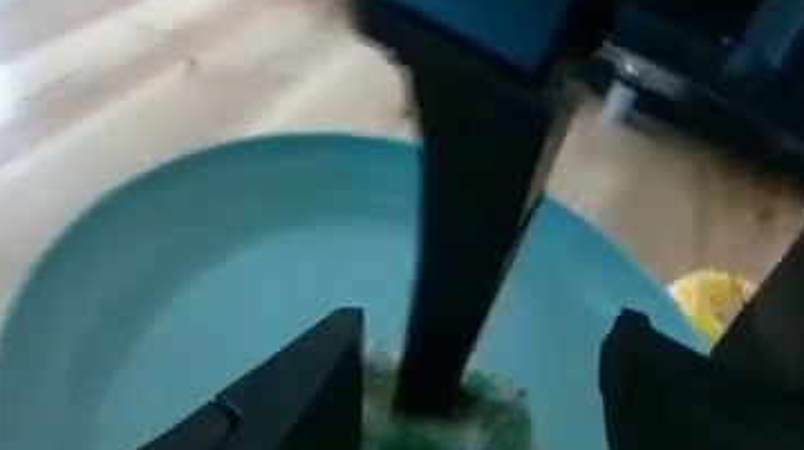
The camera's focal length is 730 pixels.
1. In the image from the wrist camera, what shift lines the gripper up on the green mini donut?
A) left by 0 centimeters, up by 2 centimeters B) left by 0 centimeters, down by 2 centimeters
B
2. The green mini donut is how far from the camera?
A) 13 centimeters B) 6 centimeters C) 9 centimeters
A
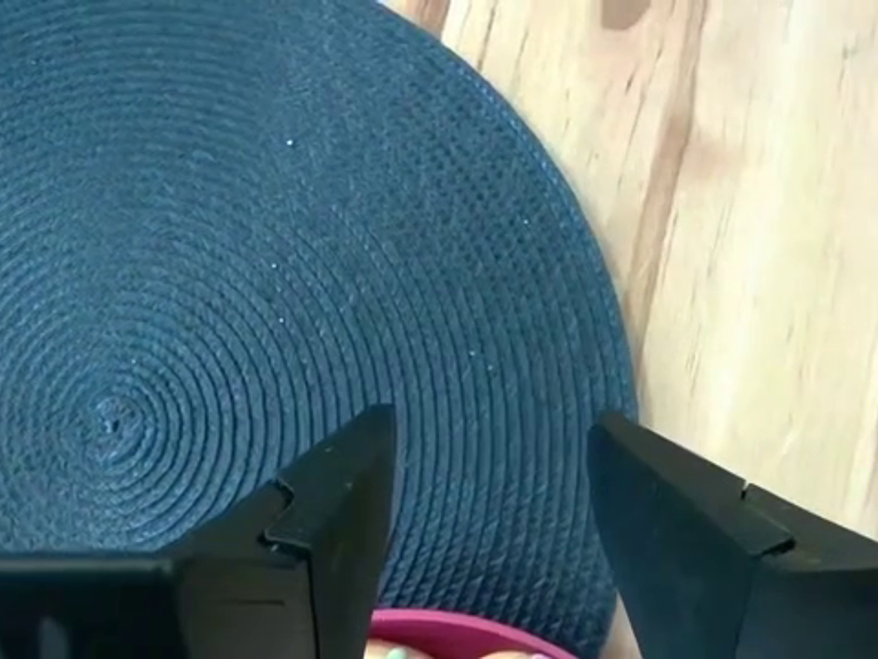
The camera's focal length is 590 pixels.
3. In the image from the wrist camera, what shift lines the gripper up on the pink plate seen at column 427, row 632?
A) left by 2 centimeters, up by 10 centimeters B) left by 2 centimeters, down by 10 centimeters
B
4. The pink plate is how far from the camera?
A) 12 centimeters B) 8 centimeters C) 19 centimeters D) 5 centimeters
C
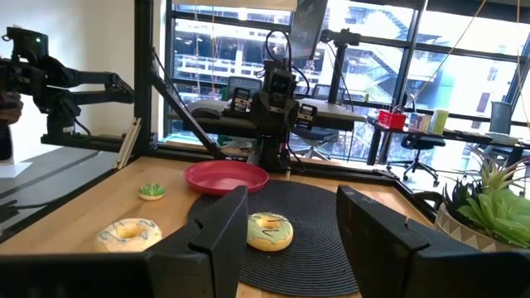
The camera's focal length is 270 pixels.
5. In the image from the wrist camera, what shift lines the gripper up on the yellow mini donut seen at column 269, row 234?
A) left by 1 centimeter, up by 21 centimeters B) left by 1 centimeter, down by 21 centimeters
B
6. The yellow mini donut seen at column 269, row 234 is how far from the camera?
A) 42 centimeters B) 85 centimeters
A
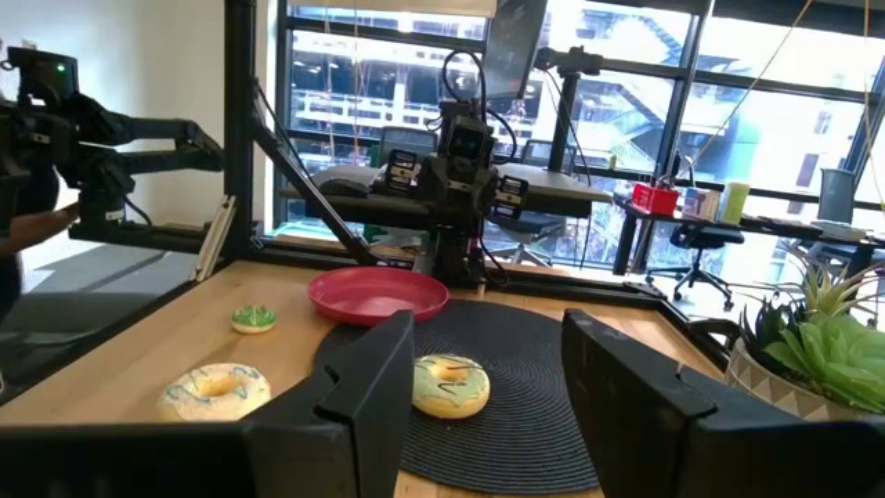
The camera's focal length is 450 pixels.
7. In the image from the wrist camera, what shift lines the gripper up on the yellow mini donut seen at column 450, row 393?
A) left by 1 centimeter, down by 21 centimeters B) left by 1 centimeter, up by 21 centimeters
A
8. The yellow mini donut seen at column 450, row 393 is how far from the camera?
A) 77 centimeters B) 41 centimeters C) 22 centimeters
B
